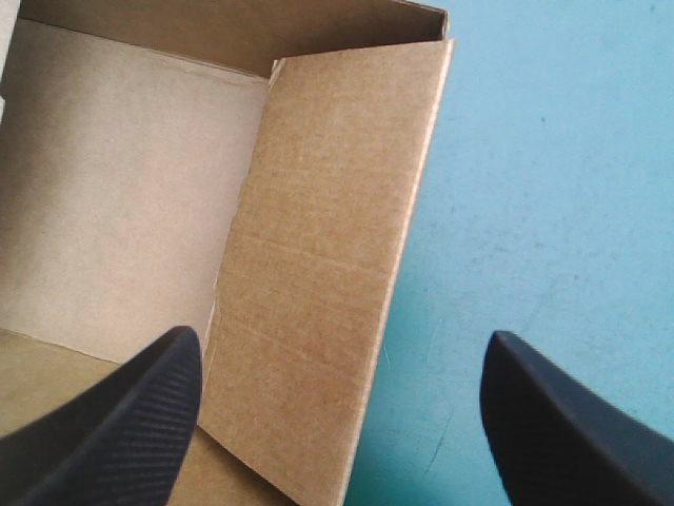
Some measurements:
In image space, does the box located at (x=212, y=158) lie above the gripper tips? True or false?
True.
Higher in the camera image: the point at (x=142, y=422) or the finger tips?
The finger tips.
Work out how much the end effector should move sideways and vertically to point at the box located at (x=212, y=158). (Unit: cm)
Left 7.3 centimetres, up 0.5 centimetres.
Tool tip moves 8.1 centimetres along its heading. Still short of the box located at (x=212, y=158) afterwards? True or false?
True.
